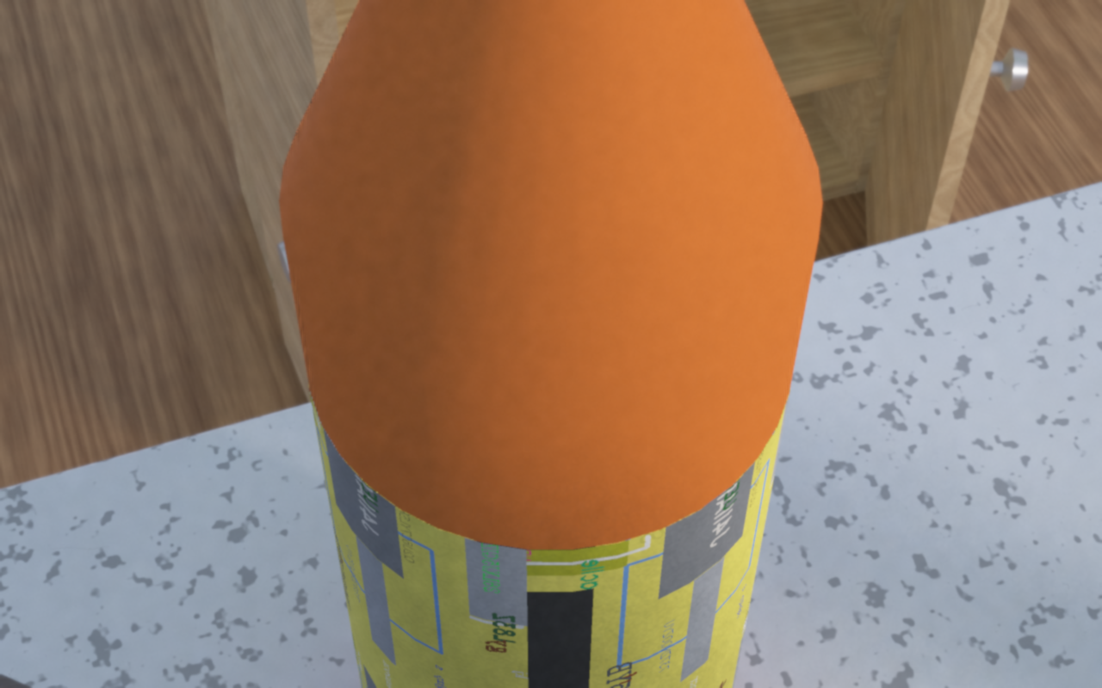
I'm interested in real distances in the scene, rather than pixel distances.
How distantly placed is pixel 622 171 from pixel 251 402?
123.8cm

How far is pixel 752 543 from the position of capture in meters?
0.29

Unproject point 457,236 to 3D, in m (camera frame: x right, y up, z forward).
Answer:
(-0.011, 0.013, 0.217)

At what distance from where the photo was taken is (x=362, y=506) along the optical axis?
0.881ft

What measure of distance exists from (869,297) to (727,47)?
0.27 m

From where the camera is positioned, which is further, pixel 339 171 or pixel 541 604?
pixel 541 604

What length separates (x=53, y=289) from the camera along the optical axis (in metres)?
1.49

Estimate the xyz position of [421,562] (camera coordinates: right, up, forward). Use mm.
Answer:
(-20, -33, 267)

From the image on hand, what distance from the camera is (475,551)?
258mm

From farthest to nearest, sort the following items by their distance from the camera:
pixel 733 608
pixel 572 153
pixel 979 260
pixel 979 260 > pixel 733 608 > pixel 572 153

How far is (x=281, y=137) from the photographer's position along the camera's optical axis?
1.09 m

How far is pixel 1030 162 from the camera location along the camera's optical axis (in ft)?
5.21

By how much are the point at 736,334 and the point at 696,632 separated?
7.9cm

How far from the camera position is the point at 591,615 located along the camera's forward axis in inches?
10.66

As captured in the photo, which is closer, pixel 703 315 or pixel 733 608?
pixel 703 315

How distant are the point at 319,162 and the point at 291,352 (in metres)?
1.21

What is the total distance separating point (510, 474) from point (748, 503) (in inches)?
1.96

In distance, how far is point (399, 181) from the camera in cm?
21.8

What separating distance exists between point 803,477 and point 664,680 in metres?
0.15

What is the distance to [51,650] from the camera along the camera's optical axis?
0.41 m

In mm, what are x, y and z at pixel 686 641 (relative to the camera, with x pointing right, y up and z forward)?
(22, -49, 292)

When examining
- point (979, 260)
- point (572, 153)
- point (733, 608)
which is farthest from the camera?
point (979, 260)
